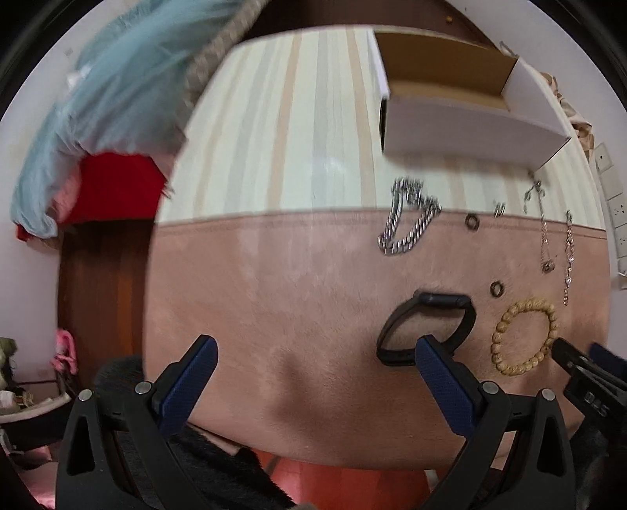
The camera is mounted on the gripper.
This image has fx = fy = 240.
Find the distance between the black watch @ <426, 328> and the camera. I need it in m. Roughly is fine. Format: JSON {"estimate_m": 0.17}
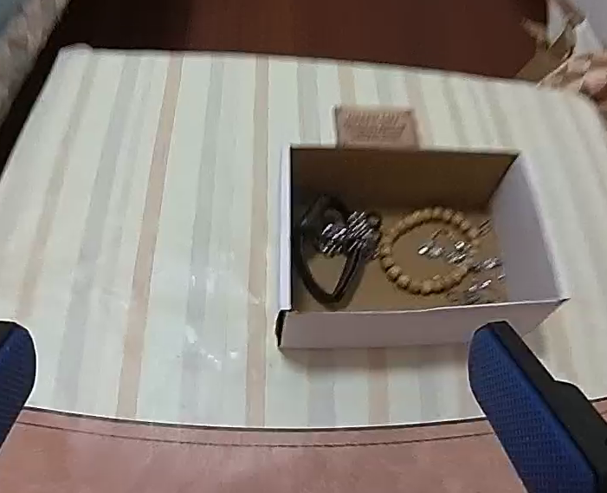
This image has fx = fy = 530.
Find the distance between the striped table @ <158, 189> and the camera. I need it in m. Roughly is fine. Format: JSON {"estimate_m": 0.41}
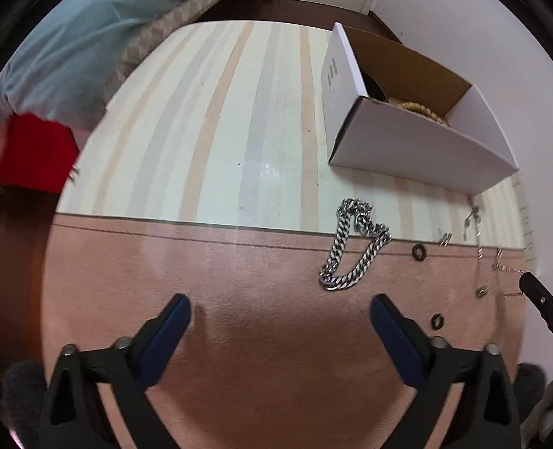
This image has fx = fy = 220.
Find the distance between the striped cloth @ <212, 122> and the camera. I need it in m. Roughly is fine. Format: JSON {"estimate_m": 0.17}
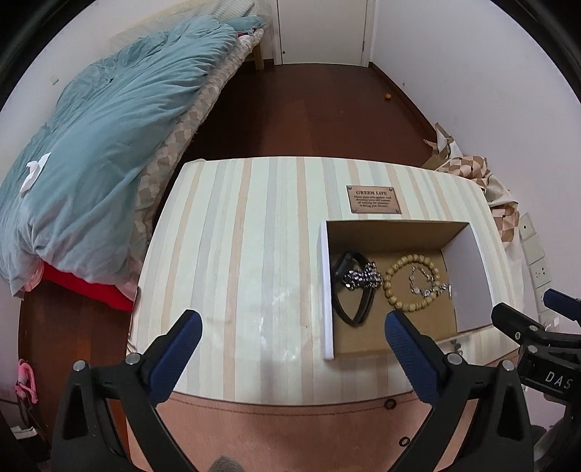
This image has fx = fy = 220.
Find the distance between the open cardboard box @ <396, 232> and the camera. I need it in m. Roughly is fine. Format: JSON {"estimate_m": 0.21}
